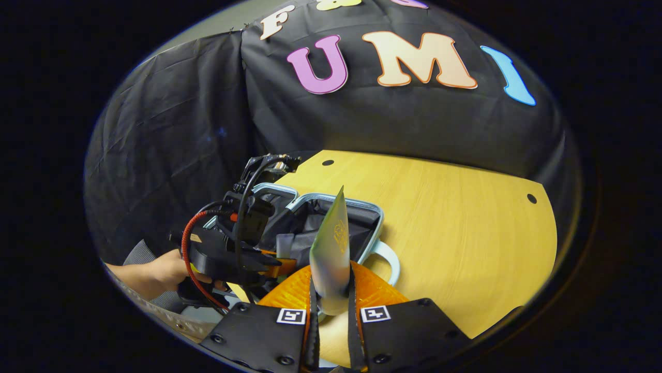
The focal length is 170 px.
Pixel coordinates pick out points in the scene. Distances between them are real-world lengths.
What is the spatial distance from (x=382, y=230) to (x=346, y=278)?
0.306 metres

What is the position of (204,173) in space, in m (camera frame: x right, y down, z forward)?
(-0.720, -0.116, 0.731)

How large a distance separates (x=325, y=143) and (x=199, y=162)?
2.318ft

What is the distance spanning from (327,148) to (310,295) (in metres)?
0.780

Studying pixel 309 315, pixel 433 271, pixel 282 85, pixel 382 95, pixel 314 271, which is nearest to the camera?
pixel 309 315

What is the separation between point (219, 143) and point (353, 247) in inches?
32.14

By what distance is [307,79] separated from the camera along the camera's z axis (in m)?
0.558

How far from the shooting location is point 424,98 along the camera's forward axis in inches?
16.38

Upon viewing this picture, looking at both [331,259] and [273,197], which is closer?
[331,259]

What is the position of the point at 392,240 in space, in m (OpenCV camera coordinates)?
(0.141, 0.127, 0.344)

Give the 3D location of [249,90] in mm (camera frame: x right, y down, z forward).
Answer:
(-494, -692, 729)

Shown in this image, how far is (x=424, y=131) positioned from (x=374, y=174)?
0.893ft

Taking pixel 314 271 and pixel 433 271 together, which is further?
pixel 433 271

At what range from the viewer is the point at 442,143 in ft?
1.610

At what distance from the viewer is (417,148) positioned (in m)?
0.567

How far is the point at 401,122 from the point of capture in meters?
0.529

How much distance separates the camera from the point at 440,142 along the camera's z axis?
49.4cm

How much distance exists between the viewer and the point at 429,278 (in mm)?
235

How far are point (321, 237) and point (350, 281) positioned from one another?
0.168ft

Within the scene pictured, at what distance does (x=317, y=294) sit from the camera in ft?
0.303

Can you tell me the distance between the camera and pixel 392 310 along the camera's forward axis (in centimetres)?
6.0

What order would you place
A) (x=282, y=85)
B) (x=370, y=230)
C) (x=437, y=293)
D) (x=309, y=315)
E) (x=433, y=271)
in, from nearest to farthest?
(x=309, y=315)
(x=437, y=293)
(x=433, y=271)
(x=370, y=230)
(x=282, y=85)

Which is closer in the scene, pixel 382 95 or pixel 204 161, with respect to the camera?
pixel 382 95
